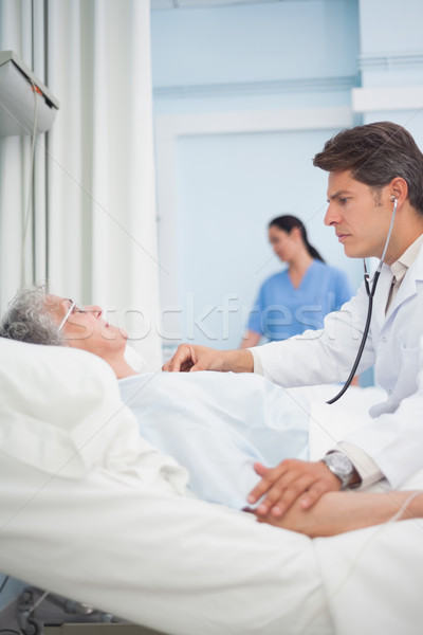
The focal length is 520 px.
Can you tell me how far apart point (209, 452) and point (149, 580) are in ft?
0.67

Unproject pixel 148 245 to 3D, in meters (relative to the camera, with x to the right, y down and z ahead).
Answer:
(-0.21, -0.24, 1.71)

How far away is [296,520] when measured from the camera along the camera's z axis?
682 mm

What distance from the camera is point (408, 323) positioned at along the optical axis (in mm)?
1009

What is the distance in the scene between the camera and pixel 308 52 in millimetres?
2635

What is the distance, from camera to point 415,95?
2.30 metres

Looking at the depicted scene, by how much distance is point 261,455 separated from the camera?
0.81 meters

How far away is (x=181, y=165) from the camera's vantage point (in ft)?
8.69

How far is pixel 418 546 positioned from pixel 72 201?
1.47 meters

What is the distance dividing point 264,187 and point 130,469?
6.90 feet

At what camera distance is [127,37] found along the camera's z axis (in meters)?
1.74

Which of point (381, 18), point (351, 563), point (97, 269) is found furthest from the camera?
point (381, 18)

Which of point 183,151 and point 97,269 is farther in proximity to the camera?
point 183,151

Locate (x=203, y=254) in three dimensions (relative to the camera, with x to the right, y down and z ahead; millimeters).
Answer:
(-39, -308, 2547)

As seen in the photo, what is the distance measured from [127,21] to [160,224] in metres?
0.97

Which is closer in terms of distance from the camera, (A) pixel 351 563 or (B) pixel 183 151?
(A) pixel 351 563

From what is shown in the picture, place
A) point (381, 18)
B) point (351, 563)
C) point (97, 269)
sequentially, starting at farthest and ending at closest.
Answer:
point (381, 18)
point (97, 269)
point (351, 563)

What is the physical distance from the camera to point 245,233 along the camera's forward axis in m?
2.57

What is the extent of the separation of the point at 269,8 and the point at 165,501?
2.71 m

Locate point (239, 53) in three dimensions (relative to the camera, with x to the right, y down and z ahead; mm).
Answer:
(144, -1358, 2680)

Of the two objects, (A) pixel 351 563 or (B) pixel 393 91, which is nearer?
(A) pixel 351 563

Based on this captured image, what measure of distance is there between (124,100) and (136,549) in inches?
59.2

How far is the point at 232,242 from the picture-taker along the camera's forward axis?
8.38 feet
